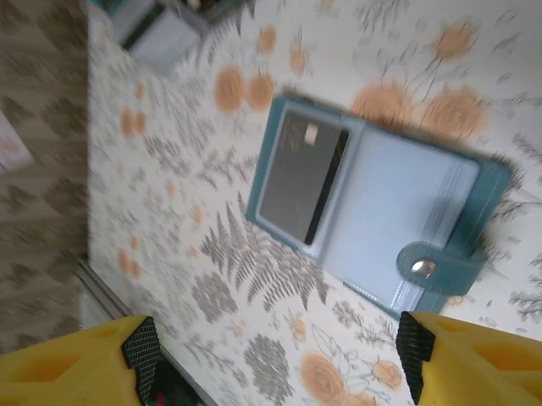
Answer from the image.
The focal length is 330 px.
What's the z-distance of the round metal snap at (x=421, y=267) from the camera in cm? 15.4 cm.
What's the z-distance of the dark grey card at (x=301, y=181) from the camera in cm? 23.4 cm.
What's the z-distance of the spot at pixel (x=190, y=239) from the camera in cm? 35.7 cm.
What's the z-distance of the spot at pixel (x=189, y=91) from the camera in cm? 33.5 cm.
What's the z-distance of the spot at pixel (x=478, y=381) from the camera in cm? 5.9 cm.
